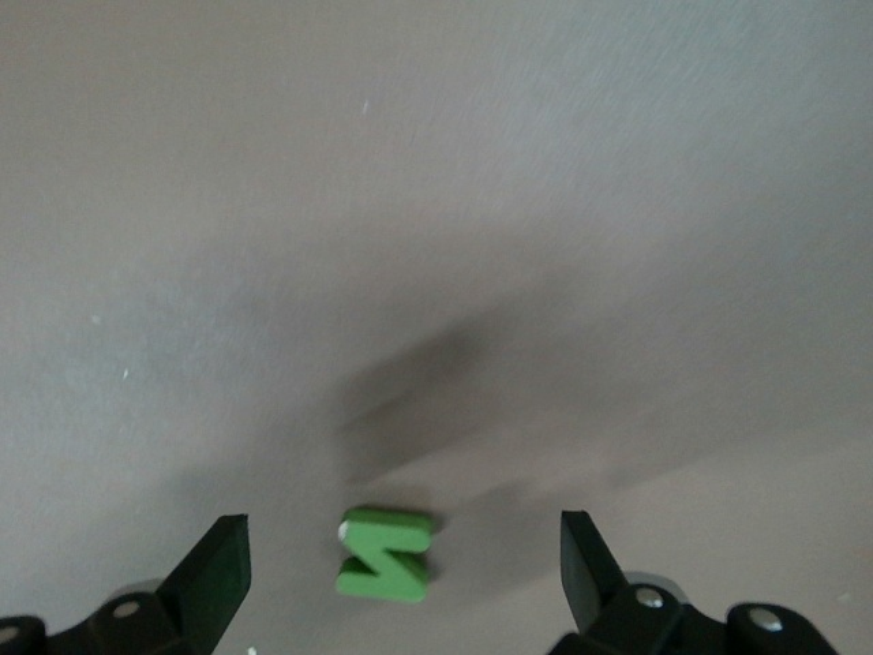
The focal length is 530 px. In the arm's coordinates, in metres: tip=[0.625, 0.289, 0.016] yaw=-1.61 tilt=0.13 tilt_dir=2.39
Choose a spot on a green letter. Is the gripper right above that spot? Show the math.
Green letter: at (386, 557)
Where the gripper would land: (412, 490)
Gap right in the picture ≈ -0.009 m
Gap up in the picture ≈ -0.021 m
Picture right, in the arm's axes = (cos(yaw), sin(yaw)) = (cos(-1.61), sin(-1.61)) = (-0.039, -0.999)
Picture up, in the arm's axes = (-sin(yaw), cos(yaw)) = (0.999, -0.039)
Move = gap right × picture right + gap up × picture up = -0.009 × (-0.039, -0.999) + (-0.021) × (0.999, -0.039) = (-0.021, 0.010) m
Target = tip + move = (0.625, 0.289) + (-0.021, 0.010) = (0.604, 0.299) m
Length of the move = √((-0.021)² + 0.010²) = 0.023 m
Lined up (within 0.02 m)? 0.023 ≥ 0.02, so no
